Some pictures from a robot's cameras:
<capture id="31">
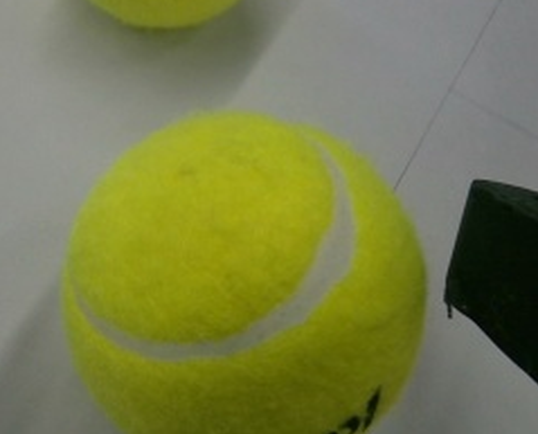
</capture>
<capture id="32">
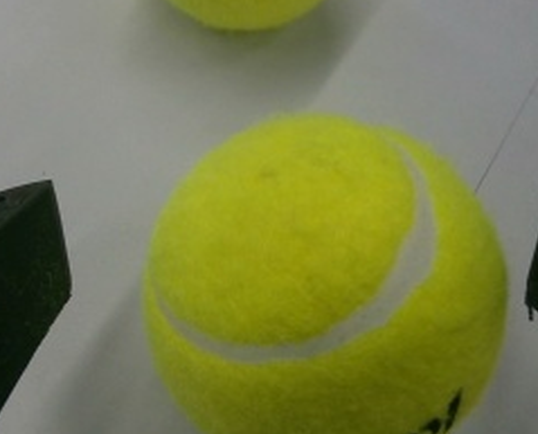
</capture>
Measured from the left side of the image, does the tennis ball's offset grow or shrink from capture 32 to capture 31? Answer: Shrink.
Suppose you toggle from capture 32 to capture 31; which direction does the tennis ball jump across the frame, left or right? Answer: Left.
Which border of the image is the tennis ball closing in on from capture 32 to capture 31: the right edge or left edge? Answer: Left edge.
